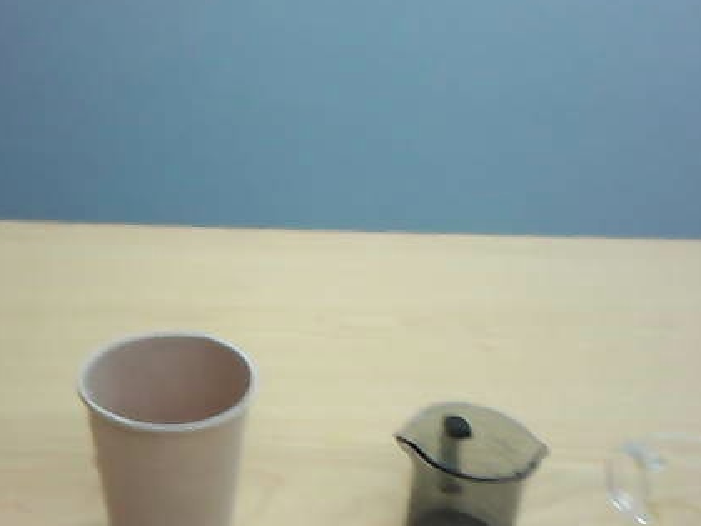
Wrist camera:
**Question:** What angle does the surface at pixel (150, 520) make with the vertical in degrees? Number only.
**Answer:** 7

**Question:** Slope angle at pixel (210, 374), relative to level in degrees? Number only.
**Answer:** 82

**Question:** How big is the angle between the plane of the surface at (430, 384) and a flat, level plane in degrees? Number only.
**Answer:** 0

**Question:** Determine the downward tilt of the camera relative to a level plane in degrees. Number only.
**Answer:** 23

